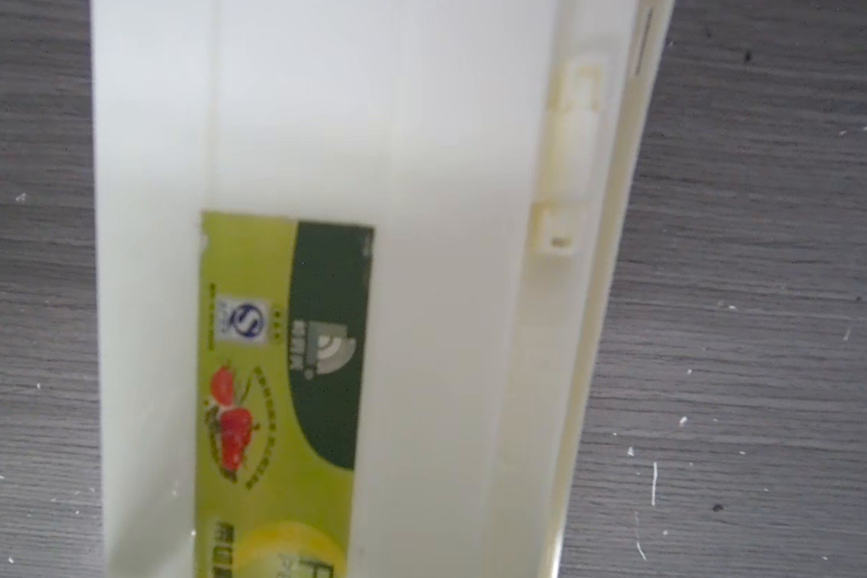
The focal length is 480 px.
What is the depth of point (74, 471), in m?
0.185
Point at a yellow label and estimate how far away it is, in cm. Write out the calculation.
Position in the image: (284, 432)
Endpoints: (195, 489), (353, 496)
Size in the image = sqrt((353 - 195)**2 + (496 - 489)**2) = 158 px
Physical size ~ 2.8 cm
Depth = focal length * physical size / size in the image = 480 * 2.8 / 158 = 8.5 cm
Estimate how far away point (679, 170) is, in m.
0.158
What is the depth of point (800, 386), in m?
0.169
